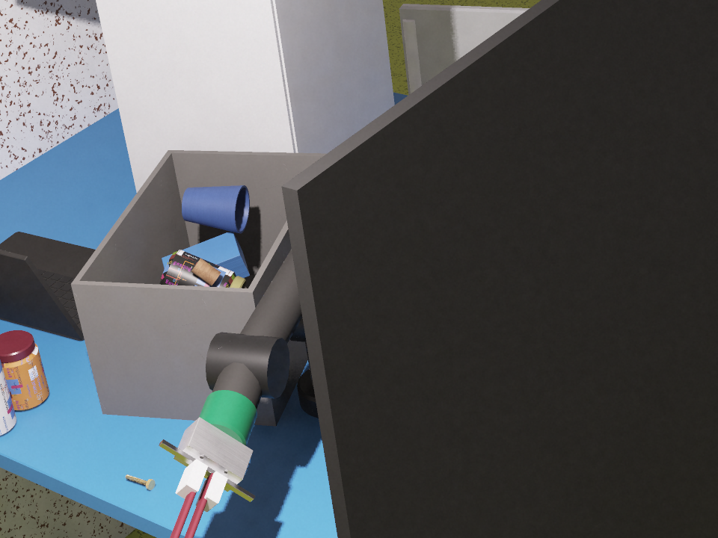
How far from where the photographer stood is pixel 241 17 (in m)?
2.41

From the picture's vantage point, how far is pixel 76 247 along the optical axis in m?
2.75

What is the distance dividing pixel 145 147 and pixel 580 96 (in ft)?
2.68

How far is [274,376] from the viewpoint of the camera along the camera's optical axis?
203.2cm

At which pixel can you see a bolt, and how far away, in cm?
(147, 483), 219.2 cm

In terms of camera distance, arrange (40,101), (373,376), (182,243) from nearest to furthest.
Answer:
(373,376)
(182,243)
(40,101)

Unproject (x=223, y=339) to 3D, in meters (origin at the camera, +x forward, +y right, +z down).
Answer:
(2.046, -0.167, 0.087)

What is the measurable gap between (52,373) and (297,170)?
473mm

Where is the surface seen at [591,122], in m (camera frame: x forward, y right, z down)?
(2.101, 0.293, -0.185)

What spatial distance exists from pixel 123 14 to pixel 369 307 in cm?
88.5

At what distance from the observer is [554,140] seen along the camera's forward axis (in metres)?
2.04

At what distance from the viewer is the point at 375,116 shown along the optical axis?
281.0 centimetres

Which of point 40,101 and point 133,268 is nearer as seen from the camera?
point 133,268

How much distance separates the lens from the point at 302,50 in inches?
98.25

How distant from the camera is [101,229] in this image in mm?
2815

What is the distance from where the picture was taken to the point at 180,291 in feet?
7.22

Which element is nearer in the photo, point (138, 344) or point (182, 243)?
point (138, 344)

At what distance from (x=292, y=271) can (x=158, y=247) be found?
42.4 cm

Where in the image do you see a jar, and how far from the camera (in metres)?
(23,370), 2.349 metres
